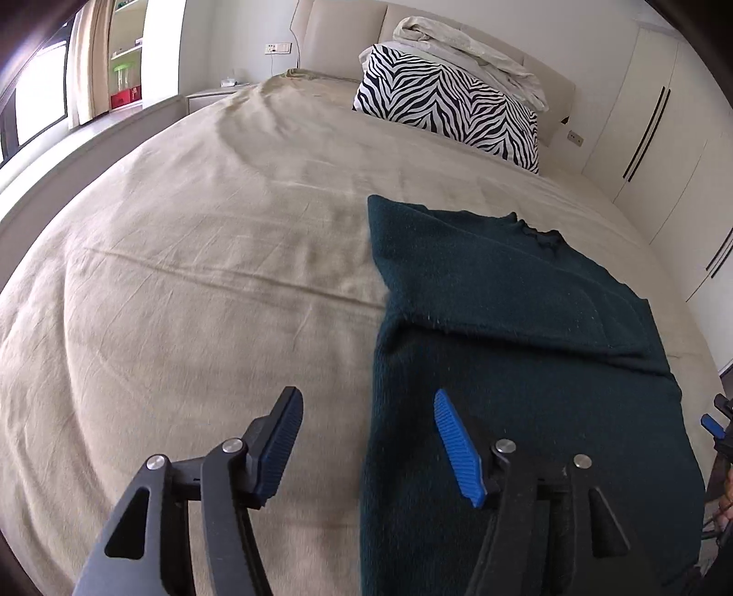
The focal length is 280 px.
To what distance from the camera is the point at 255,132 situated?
0.378 meters

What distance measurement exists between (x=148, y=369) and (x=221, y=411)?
56mm

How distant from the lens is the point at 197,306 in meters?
0.161

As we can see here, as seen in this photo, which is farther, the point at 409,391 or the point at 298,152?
the point at 298,152

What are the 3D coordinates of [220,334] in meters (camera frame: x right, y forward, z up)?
(-0.088, 0.154, -0.011)

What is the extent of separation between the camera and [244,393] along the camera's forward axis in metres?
0.139

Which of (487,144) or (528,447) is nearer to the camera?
(528,447)

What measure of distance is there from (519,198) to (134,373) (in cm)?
57.0

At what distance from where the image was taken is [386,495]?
121 millimetres

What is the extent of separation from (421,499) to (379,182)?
335 mm

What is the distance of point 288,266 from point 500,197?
37.7cm

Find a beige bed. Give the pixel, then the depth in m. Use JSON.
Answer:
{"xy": [206, 274], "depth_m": 0.177}

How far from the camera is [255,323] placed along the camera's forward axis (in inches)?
6.50

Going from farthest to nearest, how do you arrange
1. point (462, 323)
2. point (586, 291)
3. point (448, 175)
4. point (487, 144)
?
point (487, 144) > point (448, 175) > point (586, 291) > point (462, 323)

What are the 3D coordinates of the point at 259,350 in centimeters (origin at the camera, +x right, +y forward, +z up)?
(-6.3, 15.5, -2.0)

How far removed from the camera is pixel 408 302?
199mm

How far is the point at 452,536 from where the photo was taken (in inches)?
4.34

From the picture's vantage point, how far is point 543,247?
0.320 metres
